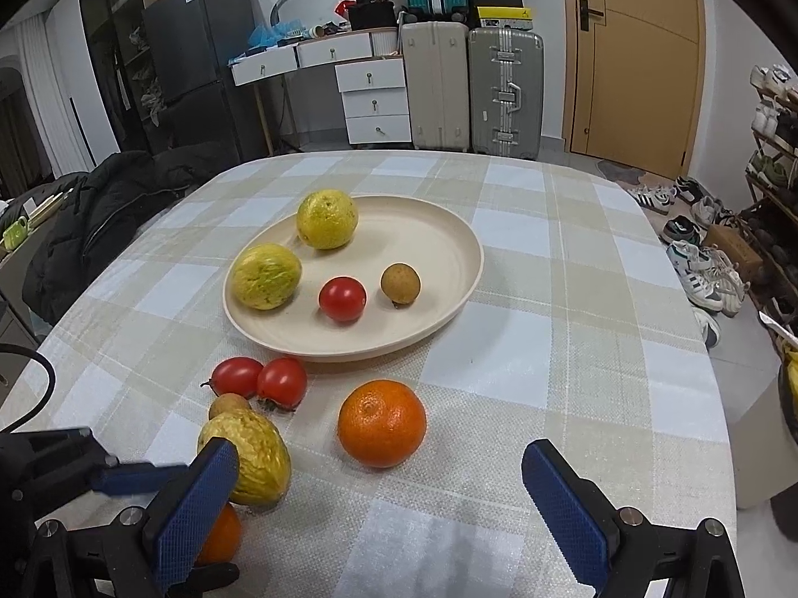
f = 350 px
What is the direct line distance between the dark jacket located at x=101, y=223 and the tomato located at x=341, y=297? Approximately 75.1 cm.
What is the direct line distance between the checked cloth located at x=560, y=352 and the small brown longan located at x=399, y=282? Approximately 12.1 cm.
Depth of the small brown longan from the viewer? About 23.7 cm.
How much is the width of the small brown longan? I'd estimate 2.7 cm.
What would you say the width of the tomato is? Close to 3.3 cm.
